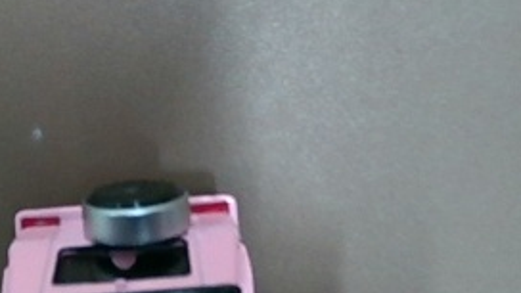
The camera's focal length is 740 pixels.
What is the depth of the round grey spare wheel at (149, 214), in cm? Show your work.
Physical size ≈ 2.1 cm
Edges: (83, 214), (188, 214)
Size in pixels = 188 - 83 = 105 px
Distance from the camera = focal length * physical size / size in pixels = 740 * 2.1 / 105 = 14.8 cm
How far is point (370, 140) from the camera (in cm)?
17.6
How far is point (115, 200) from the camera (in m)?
0.149
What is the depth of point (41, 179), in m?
0.175
